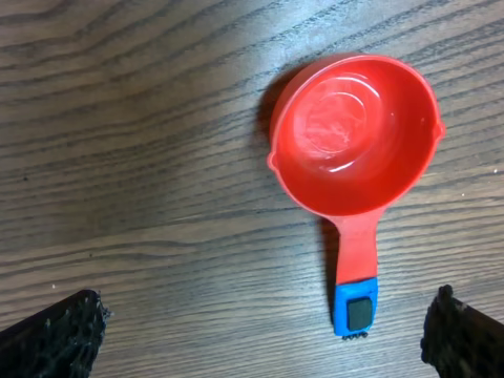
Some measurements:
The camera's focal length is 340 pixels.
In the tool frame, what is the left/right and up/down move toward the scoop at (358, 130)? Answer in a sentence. The sideways and vertical offset from the gripper's axis to the scoop at (358, 130) is 4.0 centimeters to the right and 2.9 centimeters up.
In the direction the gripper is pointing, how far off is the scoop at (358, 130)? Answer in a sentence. In the gripper's forward direction, the gap from the tips to the scoop at (358, 130) measures 7.7 centimeters.
